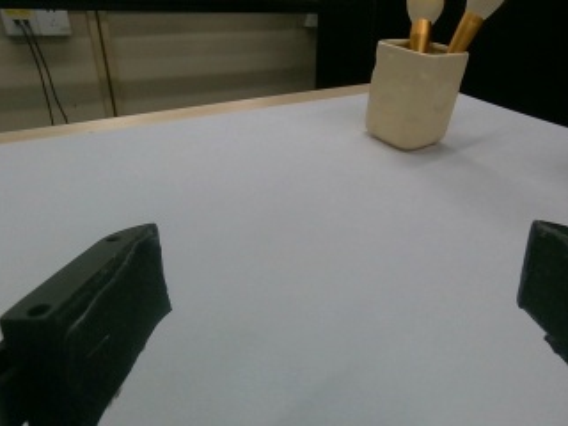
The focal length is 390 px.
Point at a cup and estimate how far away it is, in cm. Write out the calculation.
Position in the image: (414, 91)
Endpoints: (404, 150), (422, 54)
Span in the image = sqrt((422 - 404)^2 + (150 - 54)^2) = 98 px
Actual span ≈ 10.4 cm
Distance from the camera = focal length * actual span / span in the image = 390 * 10.4 / 98 = 41.4 cm
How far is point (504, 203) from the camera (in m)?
0.37
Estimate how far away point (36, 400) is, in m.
0.06
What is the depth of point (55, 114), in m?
1.34
